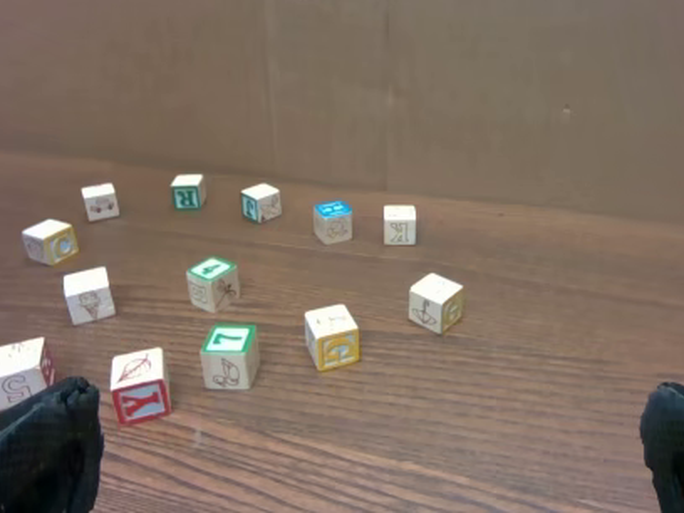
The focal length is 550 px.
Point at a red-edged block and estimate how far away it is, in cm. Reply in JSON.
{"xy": [141, 403], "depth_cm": 32.2}
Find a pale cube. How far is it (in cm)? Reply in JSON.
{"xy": [230, 346], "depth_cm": 34.6}
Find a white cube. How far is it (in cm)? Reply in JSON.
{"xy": [17, 369], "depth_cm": 32.9}
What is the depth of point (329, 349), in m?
0.364
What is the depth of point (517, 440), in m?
0.315
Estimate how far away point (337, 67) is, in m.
0.606
